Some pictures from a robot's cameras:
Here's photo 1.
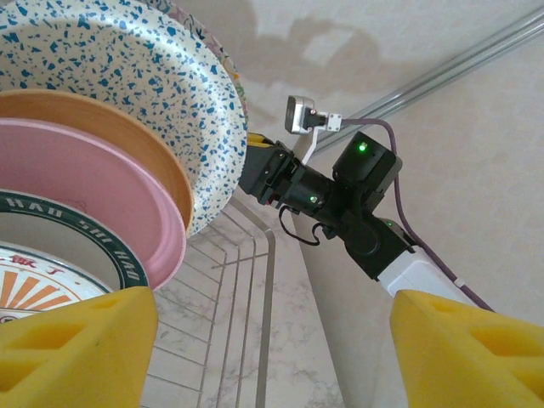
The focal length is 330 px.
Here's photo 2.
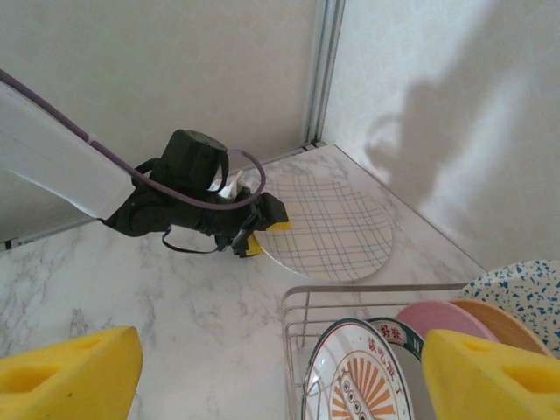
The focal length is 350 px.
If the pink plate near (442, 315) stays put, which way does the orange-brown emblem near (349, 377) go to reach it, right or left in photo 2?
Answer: Right.
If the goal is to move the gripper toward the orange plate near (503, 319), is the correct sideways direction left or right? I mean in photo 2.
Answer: Right.
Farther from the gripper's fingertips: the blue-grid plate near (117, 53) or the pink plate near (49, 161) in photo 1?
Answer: The blue-grid plate.
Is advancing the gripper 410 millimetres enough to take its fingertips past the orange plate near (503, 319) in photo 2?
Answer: Yep.
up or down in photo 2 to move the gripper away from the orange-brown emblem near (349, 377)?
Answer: Up.
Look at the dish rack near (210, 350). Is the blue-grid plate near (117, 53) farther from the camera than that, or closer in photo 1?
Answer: Closer.
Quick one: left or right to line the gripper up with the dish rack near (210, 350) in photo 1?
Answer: Left.
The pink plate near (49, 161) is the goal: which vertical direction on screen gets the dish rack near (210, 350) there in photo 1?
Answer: Up.
